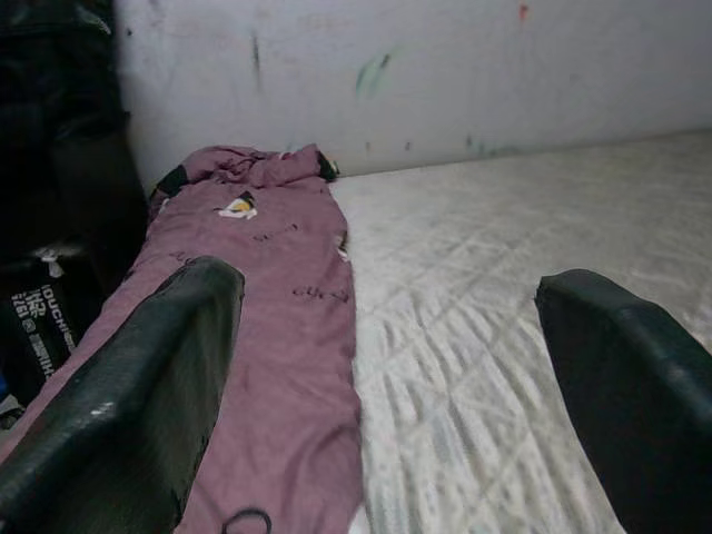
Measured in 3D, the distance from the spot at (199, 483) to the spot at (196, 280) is 0.411 metres.
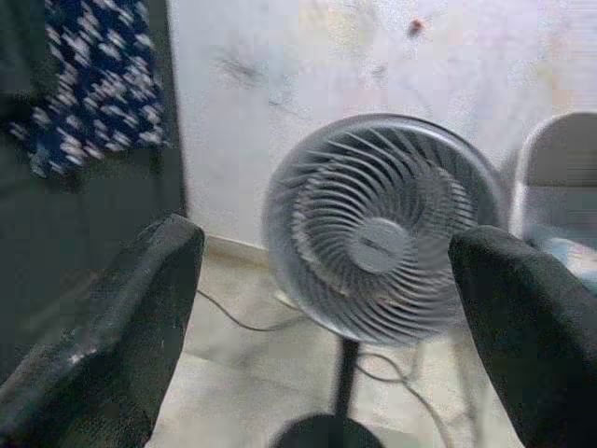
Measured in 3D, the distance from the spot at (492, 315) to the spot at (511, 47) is 1.010 metres.
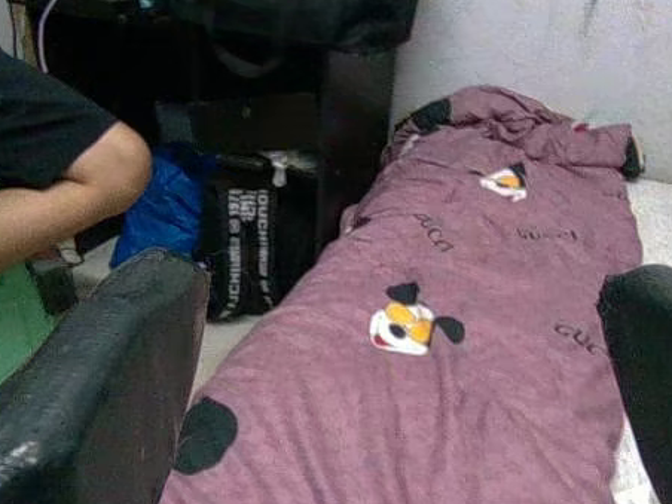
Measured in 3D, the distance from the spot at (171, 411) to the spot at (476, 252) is 0.827 metres.
